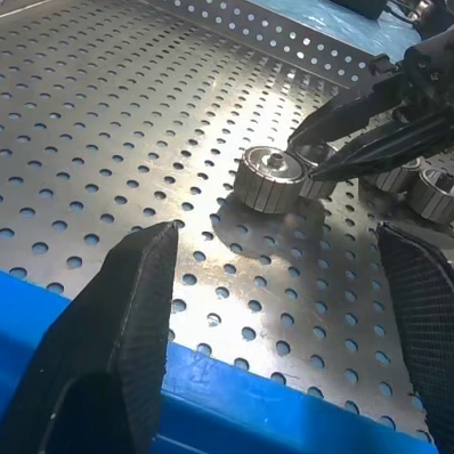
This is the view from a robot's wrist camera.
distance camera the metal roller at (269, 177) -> 9.1 inches
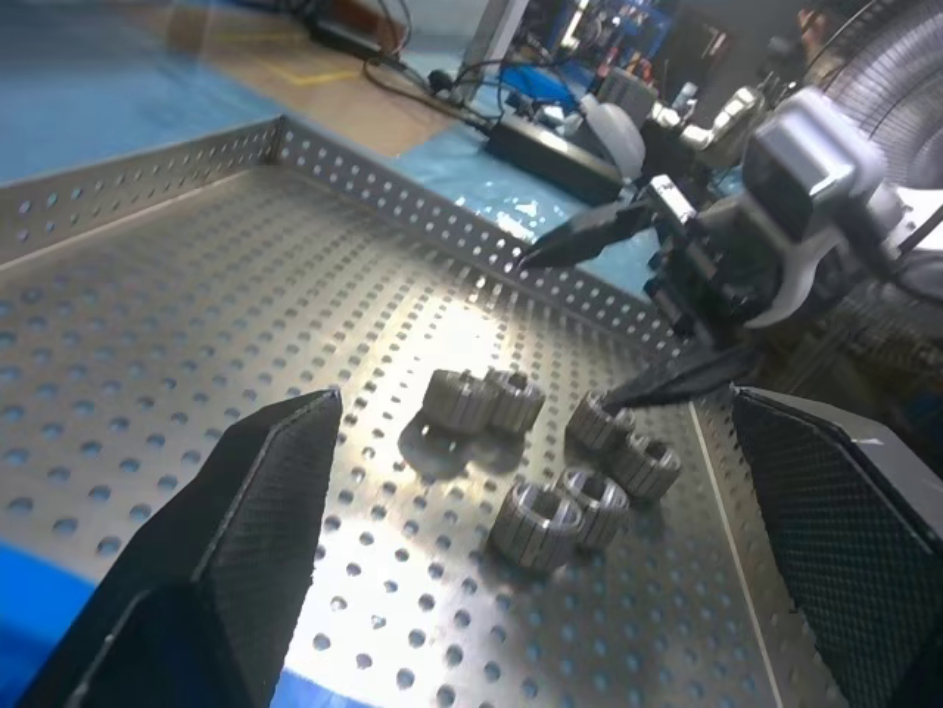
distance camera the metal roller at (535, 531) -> 9.8 inches
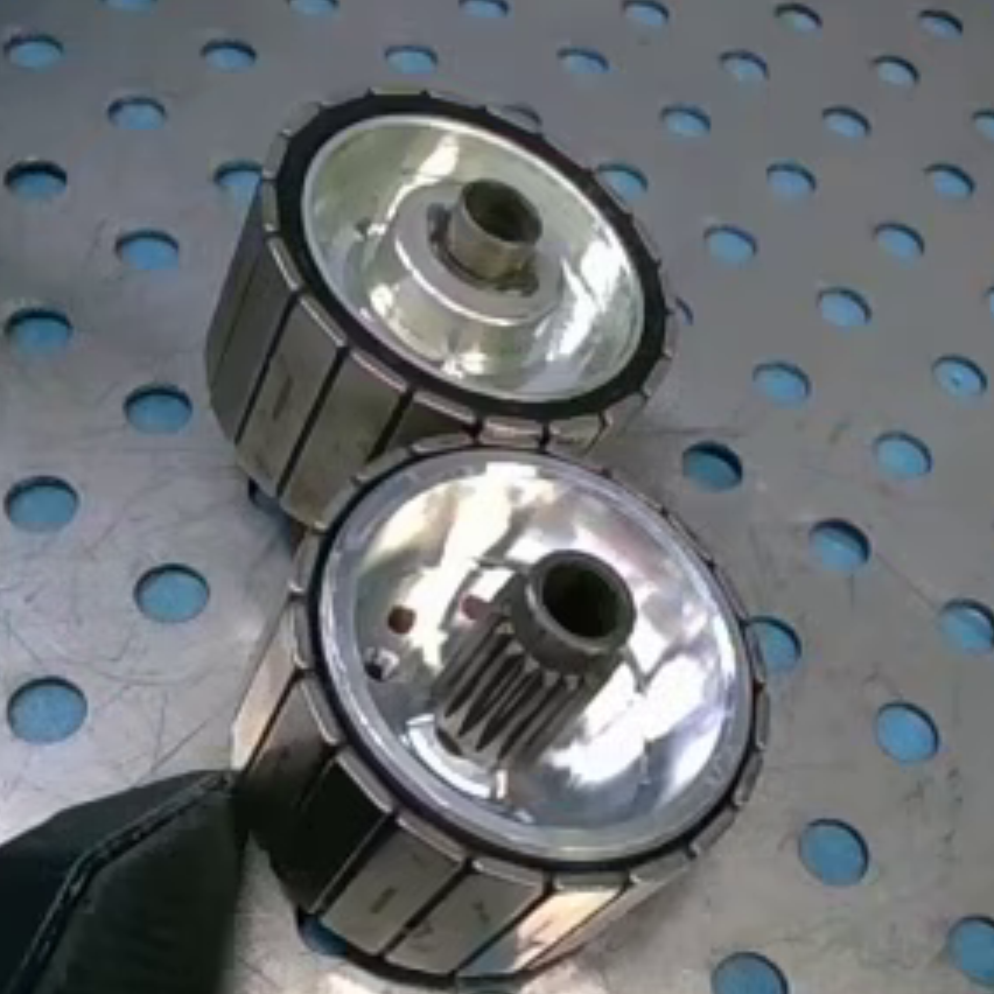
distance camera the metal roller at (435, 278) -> 4.3 inches
